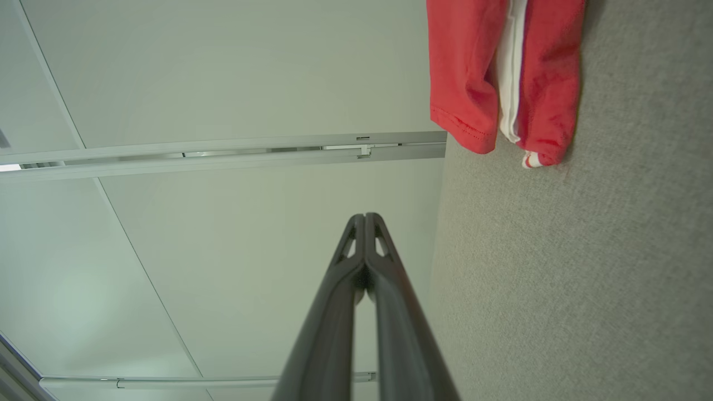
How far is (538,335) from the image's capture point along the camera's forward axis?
172 millimetres

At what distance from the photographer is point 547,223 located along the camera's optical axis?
162 millimetres

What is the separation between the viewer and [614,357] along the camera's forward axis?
0.123 m

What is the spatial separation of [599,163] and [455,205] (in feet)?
0.547

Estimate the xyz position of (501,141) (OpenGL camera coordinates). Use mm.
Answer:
(109, 43, -203)

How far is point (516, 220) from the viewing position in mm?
191

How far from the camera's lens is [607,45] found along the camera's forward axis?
11.9 centimetres

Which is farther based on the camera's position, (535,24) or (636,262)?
(535,24)

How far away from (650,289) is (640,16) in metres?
0.113

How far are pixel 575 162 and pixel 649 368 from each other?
0.321ft

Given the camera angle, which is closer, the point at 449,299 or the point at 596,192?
the point at 596,192

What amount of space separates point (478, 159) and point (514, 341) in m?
0.147

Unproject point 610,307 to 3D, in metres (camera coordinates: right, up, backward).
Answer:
(0.121, -0.052, -0.125)

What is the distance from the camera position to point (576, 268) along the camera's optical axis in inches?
5.64

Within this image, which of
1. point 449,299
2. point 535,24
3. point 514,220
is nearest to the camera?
point 535,24

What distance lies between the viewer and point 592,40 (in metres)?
0.126

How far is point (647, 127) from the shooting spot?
0.105 m

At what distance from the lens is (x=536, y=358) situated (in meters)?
0.174

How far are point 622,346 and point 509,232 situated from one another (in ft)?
0.297

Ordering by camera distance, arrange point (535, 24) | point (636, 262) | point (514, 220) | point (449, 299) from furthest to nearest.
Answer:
point (449, 299) > point (514, 220) > point (535, 24) > point (636, 262)

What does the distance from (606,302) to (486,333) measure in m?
0.131

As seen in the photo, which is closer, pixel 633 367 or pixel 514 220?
pixel 633 367

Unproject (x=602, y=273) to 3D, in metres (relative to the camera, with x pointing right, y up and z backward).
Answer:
(0.119, -0.036, -0.128)
